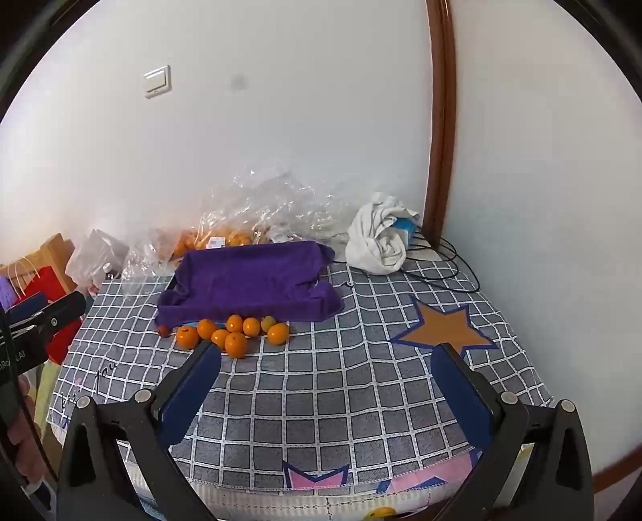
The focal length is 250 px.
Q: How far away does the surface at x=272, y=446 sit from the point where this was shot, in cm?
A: approximately 25.0 centimetres
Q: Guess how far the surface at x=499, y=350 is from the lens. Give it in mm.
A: approximately 346 millimetres
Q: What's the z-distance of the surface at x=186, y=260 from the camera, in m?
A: approximately 0.535 metres
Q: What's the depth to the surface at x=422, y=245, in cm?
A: approximately 63.8 centimetres
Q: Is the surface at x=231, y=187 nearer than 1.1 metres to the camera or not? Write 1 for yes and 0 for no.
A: 1
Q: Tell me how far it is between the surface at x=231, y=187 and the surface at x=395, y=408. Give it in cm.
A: approximately 63.9 centimetres
